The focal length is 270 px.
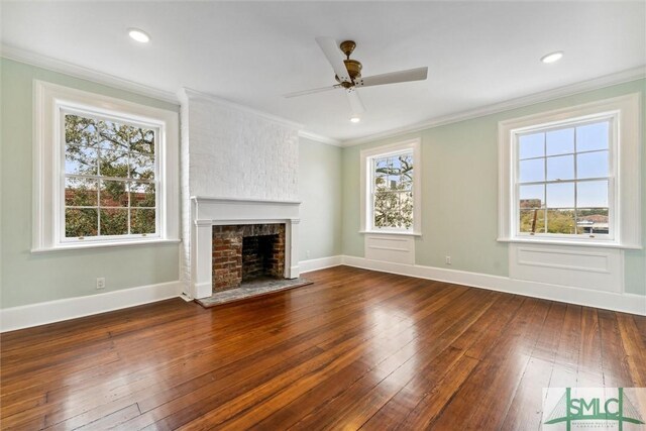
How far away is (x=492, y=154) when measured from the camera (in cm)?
400

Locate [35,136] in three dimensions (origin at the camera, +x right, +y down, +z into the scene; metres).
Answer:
(-2.84, -0.78, 2.72)

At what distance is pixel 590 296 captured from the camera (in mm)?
3248

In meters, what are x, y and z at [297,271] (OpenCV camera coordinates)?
(-0.43, 0.93, 4.58)

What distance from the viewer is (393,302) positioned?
344 cm

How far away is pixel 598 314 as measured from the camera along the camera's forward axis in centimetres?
299

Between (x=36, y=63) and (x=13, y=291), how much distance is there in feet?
7.32

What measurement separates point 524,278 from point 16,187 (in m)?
5.88

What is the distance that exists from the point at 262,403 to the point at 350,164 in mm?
4804

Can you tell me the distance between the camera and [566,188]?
11.5ft

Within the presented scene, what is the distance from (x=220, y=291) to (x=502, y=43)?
418 cm

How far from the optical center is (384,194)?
5402mm

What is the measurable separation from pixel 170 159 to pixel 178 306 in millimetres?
1860

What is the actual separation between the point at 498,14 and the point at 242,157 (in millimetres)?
3224

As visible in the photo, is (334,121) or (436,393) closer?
(436,393)

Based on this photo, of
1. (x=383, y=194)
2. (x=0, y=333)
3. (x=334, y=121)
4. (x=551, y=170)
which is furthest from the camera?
(x=383, y=194)

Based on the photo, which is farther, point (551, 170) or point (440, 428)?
point (551, 170)

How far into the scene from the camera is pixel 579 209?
11.2ft

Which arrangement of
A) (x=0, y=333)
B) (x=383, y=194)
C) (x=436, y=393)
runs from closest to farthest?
1. (x=436, y=393)
2. (x=0, y=333)
3. (x=383, y=194)

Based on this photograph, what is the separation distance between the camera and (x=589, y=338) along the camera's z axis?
7.98 feet

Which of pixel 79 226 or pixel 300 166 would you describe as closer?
pixel 79 226

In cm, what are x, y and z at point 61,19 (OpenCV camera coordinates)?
(-210, -157, 220)

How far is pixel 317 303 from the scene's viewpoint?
3.40 m
